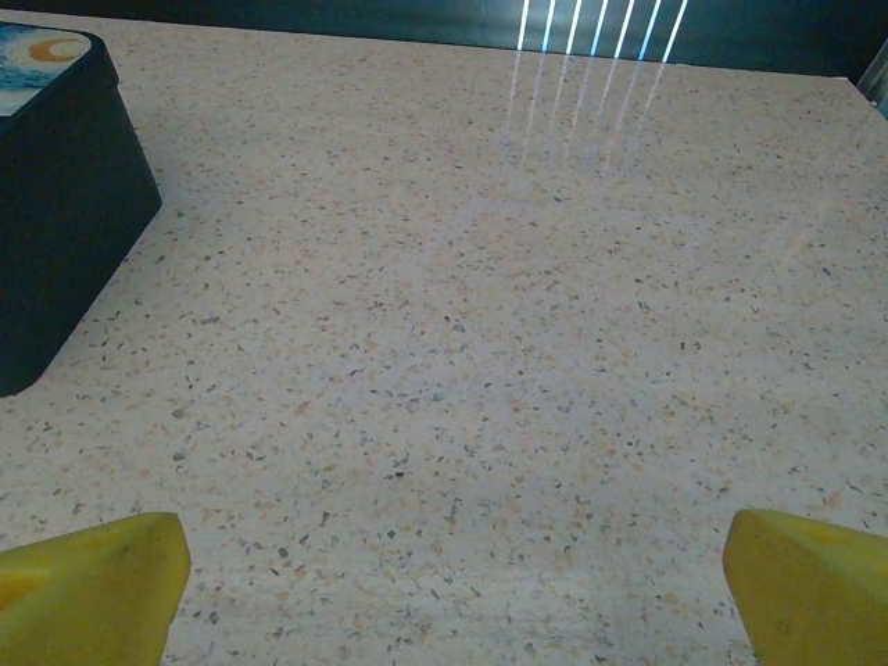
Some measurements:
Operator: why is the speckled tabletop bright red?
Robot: it isn't red, the speckled surface is a pale beige or off-white.
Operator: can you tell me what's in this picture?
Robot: a pale speckled surface with a dark container with a painted-looking top at the left, two yellow gripper fingers at the bottom corners, and bright stripes of light at the top.
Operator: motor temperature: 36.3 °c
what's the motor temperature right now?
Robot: 36.3 °c
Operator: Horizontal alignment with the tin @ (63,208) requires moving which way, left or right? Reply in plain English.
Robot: That's left.
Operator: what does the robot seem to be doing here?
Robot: not clear, nothing is being gripped
